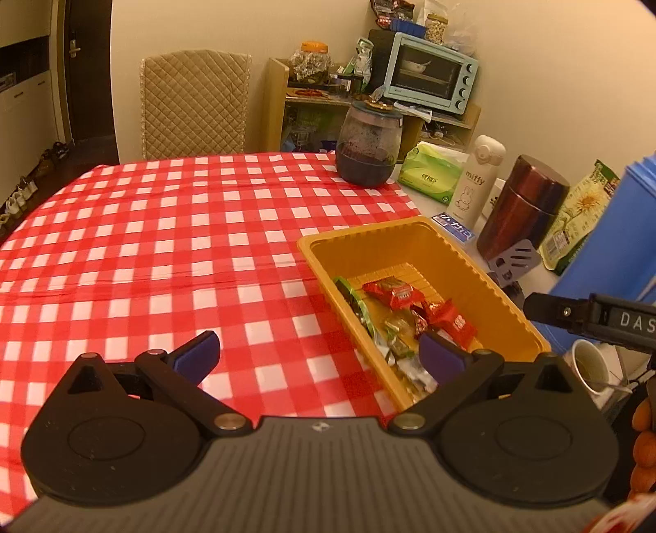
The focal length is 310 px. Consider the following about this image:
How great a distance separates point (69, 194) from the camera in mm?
450

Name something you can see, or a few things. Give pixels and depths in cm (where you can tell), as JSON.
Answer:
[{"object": "dark glass jar", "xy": [369, 144]}, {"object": "red-checked tablecloth", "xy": [164, 230], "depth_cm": 41.9}, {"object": "yellow tray", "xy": [509, 307], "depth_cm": 32.1}]

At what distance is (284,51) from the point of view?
1117 millimetres

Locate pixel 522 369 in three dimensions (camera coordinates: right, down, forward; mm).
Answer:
(65, 36, 78)

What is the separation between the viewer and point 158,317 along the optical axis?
309mm

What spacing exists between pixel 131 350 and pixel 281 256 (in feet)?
0.757

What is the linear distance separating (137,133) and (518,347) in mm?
1545

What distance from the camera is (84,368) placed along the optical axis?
71mm

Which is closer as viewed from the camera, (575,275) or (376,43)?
(575,275)

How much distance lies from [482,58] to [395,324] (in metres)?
1.365

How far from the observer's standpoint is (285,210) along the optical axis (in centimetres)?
50.0

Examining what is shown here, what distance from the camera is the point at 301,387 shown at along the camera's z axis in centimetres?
28.3

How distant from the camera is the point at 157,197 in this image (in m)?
0.472

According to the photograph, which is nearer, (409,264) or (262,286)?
(262,286)

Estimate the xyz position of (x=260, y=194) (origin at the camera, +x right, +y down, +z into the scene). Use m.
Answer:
(-0.102, -0.111, 0.519)

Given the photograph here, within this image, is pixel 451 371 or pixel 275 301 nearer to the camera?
pixel 451 371

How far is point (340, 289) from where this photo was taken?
344 mm

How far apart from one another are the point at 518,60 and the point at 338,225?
114.1 cm
